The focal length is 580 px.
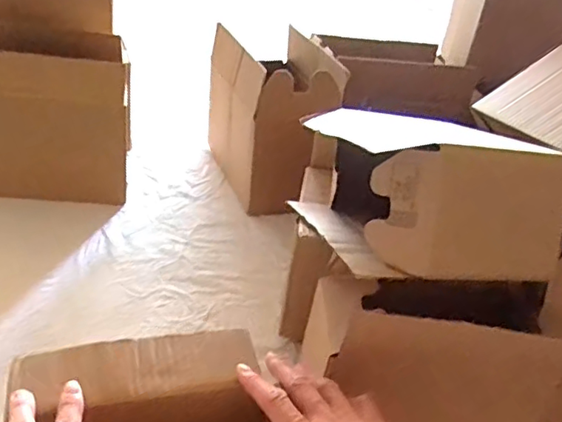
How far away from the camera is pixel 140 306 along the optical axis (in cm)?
69.5

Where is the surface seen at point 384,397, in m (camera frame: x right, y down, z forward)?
(0.084, 0.152, 0.471)

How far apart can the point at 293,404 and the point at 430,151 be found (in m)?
0.216

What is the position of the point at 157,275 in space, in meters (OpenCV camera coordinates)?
(-0.159, 0.083, 0.742)

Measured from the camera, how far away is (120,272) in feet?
2.413

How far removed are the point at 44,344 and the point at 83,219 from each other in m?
0.242

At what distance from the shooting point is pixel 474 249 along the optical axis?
18.04 inches

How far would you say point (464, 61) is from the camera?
3.122ft

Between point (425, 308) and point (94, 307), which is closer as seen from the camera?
point (425, 308)

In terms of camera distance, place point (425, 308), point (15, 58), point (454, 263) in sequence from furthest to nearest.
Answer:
1. point (15, 58)
2. point (425, 308)
3. point (454, 263)

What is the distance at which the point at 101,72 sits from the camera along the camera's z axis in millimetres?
772

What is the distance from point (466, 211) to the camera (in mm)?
455

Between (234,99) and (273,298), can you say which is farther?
(234,99)

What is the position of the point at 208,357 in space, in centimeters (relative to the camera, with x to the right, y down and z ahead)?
(-5.8, 11.7, 46.2)

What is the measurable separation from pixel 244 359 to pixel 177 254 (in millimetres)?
333

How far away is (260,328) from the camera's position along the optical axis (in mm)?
687

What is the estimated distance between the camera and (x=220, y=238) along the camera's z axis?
82.3 centimetres

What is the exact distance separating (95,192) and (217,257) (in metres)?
0.214

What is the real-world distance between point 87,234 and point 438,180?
0.531 m

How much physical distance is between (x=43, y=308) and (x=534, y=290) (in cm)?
52.7

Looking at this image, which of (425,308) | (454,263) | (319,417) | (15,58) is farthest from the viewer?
(15,58)

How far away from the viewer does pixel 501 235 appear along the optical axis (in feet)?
1.537
